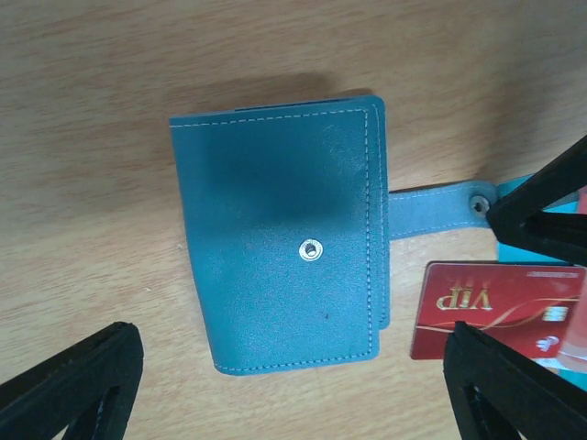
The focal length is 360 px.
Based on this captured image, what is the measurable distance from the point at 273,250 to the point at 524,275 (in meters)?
0.130

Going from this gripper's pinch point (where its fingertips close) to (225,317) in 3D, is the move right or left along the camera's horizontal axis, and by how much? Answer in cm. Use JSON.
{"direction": "left", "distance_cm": 2.6}

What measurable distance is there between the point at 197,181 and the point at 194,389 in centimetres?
10.6

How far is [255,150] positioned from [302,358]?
84 millimetres

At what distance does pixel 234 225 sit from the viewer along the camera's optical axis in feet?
0.413

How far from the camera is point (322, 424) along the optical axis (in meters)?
0.186

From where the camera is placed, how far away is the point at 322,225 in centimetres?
12.8

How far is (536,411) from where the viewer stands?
6.5cm

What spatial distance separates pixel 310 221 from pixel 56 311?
11.3cm

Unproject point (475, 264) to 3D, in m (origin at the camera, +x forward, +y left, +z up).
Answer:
(0.170, -0.088, -0.022)

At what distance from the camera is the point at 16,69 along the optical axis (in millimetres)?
123

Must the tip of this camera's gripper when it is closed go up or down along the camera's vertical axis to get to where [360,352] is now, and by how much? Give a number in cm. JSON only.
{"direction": "down", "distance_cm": 2.1}

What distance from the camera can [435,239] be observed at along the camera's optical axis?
165 mm

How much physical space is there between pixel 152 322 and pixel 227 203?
0.071 metres

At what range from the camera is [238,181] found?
0.399 feet

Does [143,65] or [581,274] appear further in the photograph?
[581,274]

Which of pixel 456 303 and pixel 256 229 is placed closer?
pixel 256 229

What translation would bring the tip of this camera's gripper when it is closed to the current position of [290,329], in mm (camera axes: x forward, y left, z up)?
(44, 1, -10)

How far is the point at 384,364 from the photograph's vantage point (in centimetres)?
18.1

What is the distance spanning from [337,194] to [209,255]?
50 millimetres

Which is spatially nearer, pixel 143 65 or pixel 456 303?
pixel 143 65

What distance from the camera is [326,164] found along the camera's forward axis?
0.122 m

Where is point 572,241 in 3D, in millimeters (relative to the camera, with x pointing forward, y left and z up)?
(126, -100, -9)

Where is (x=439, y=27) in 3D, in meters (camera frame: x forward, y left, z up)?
(0.139, -0.058, 0.074)

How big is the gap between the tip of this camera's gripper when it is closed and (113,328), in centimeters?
4.6
